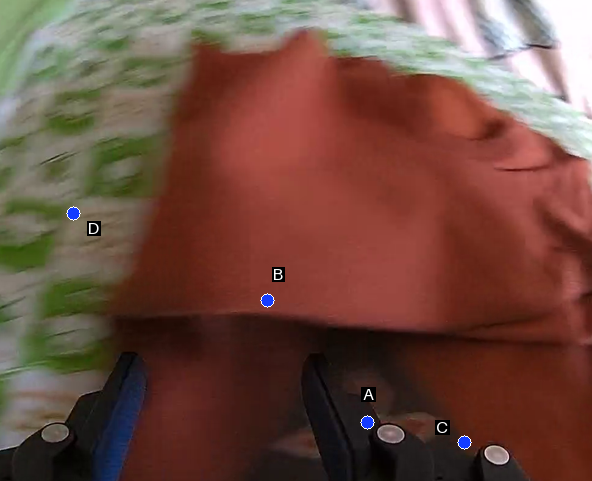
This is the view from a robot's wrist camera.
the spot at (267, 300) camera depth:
14.1 centimeters
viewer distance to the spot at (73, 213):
16.6 centimeters
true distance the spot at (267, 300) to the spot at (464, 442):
12.7 centimeters
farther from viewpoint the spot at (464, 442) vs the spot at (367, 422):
the spot at (464, 442)
